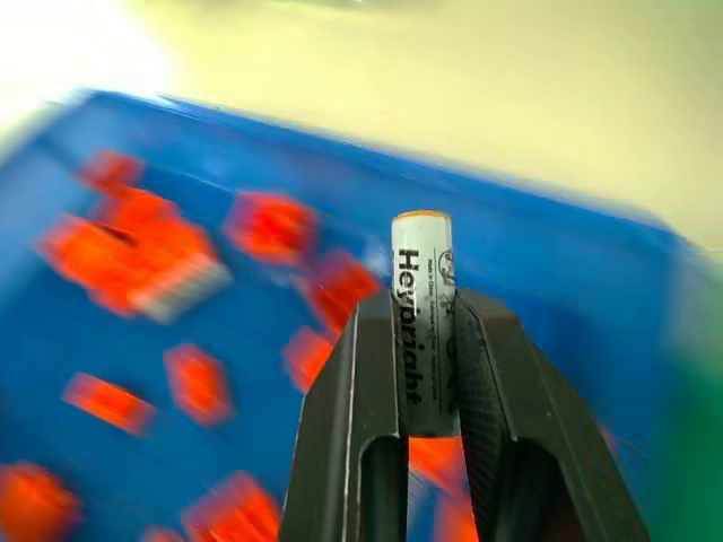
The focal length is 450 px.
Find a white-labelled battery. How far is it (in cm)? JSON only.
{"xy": [423, 270], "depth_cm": 9.2}
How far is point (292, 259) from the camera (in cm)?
23.7
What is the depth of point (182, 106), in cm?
22.8
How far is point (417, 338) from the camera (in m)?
0.089
